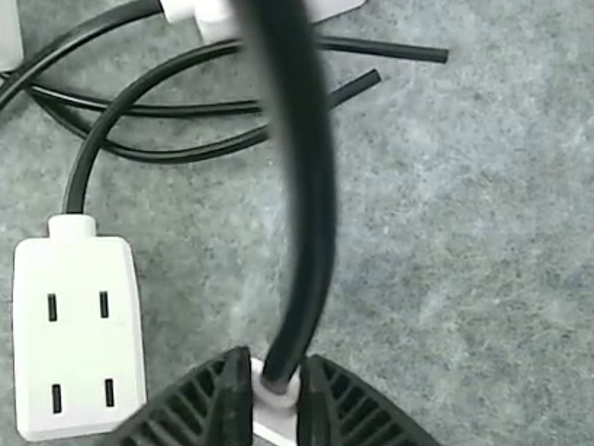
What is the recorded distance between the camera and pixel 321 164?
7.9cm

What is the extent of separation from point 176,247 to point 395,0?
0.096 m

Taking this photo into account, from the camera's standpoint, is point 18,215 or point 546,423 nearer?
point 546,423

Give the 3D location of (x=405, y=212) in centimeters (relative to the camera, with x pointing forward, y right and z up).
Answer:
(18.2, 3.0, 0.3)

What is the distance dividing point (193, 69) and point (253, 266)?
61 millimetres

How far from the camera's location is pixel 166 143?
0.192 m

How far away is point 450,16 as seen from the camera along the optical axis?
0.631 feet

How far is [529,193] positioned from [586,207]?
15 millimetres

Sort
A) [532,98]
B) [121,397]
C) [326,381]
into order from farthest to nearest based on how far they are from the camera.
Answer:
[532,98] > [121,397] > [326,381]

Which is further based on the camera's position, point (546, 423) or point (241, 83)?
point (241, 83)

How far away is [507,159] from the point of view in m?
0.182

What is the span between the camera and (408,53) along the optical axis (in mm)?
190

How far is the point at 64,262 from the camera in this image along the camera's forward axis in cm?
17.2

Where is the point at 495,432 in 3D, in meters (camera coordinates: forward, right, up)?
(0.168, 0.052, -0.055)

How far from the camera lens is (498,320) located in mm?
173

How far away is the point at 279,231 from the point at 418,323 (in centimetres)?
4.6

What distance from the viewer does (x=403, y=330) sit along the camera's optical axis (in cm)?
17.5
